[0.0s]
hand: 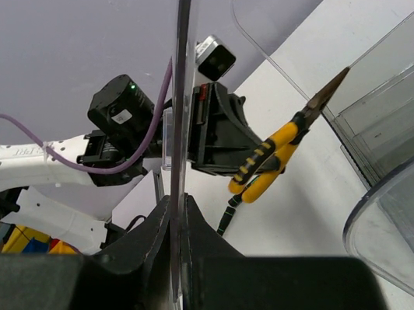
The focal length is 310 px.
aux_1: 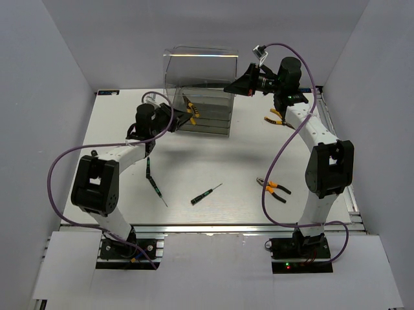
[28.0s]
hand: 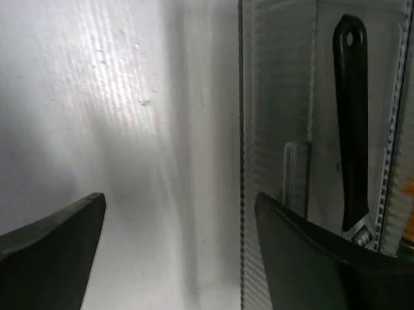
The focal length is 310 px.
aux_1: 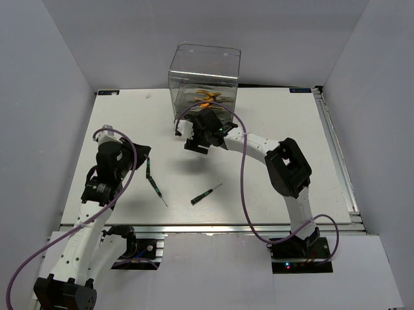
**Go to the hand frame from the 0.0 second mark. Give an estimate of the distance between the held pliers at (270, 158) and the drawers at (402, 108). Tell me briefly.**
Straight line: 15.6 centimeters.

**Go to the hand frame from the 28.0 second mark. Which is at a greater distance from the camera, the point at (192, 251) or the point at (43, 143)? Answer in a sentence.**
The more distant is the point at (192, 251).

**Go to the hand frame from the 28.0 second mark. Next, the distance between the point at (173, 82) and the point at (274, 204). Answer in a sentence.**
They're about 11.6 centimeters apart.

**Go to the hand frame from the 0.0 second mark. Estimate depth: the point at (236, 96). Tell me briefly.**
Looks like 38.5 centimeters.

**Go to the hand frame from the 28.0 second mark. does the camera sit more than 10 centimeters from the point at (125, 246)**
Yes

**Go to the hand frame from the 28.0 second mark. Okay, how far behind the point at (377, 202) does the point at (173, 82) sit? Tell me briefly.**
Roughly 4.7 centimeters.

